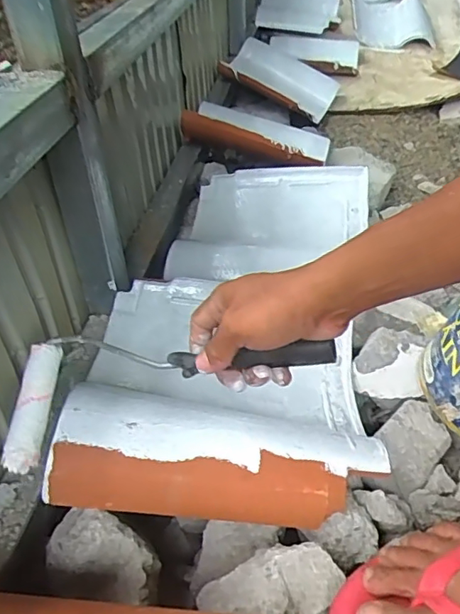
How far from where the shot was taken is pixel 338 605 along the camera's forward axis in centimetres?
42.3

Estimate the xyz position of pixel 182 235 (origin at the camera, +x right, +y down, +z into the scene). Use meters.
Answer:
(-0.096, -0.143, 1.047)

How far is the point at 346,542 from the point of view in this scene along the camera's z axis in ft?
1.691

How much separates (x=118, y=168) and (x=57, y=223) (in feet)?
0.989

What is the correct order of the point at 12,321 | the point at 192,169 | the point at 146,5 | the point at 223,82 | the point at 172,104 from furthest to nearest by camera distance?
1. the point at 223,82
2. the point at 172,104
3. the point at 192,169
4. the point at 146,5
5. the point at 12,321

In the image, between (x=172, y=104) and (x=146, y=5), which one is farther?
(x=172, y=104)

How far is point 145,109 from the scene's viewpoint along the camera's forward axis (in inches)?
50.06

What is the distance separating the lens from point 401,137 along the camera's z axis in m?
1.479

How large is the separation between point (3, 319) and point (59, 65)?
0.263 meters

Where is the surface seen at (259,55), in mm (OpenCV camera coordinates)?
(94, -806, 1655)

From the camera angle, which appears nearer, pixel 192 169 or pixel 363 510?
pixel 363 510

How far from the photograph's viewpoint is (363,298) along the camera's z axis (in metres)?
0.371

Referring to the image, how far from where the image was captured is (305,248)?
0.890 m

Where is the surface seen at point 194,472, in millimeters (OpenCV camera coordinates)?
(-33, 152, 492)

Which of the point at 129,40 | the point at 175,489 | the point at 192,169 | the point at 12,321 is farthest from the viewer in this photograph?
the point at 192,169

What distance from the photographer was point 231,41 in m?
1.986

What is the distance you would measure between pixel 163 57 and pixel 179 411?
3.531ft

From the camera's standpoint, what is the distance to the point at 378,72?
181.7cm

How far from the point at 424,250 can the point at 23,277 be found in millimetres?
421

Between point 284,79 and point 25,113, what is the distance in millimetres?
1331

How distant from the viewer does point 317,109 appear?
155.4 centimetres

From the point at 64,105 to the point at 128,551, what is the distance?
0.432m

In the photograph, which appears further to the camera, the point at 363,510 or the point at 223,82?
the point at 223,82
